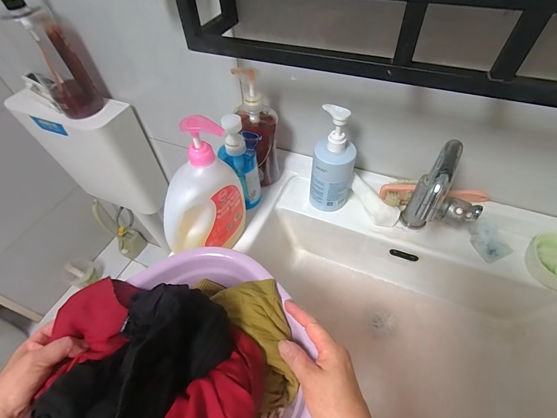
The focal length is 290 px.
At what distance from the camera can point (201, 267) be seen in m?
0.412

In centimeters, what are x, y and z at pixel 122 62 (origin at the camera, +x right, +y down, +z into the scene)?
(-38.4, -36.0, 71.2)

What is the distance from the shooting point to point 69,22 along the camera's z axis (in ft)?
2.119

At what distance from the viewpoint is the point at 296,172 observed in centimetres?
64.5

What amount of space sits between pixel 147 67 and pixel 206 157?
1.677 feet

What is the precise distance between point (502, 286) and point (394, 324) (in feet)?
0.711

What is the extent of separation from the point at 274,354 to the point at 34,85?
35.75 inches

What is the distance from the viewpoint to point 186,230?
1.432 ft

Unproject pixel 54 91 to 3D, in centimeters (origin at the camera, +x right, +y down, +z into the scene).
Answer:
(-52.2, -27.3, 67.2)

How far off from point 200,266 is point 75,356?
167 mm

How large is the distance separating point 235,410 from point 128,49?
78.7 cm

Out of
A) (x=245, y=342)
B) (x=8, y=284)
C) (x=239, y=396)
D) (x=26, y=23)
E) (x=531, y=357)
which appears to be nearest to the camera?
(x=239, y=396)

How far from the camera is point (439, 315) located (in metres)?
0.580

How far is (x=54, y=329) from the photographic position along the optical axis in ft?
1.106

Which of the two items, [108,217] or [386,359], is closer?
[386,359]

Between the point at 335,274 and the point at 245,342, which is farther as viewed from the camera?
the point at 335,274

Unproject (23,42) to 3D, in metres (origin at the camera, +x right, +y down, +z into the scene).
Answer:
(-0.717, -0.468, 0.813)

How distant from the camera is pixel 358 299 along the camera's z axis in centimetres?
61.0

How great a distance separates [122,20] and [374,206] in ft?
2.251

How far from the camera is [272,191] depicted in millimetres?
615

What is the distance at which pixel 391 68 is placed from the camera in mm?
333

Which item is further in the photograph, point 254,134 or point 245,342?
point 254,134

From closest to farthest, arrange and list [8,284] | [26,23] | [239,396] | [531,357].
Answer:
[239,396]
[531,357]
[26,23]
[8,284]
